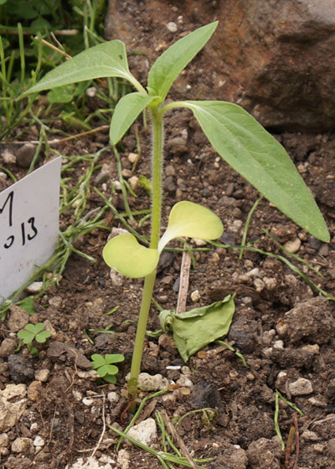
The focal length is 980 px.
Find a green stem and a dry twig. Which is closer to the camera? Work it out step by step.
Green stem: pixel (153, 244), depth ~ 34.2 cm
Dry twig: pixel (183, 282), depth ~ 40.5 cm
Depths: 34.2 < 40.5
Answer: green stem
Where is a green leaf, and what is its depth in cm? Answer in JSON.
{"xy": [260, 162], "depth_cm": 31.1}
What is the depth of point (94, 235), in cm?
42.4
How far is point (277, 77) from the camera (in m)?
0.438
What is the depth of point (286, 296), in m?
0.403
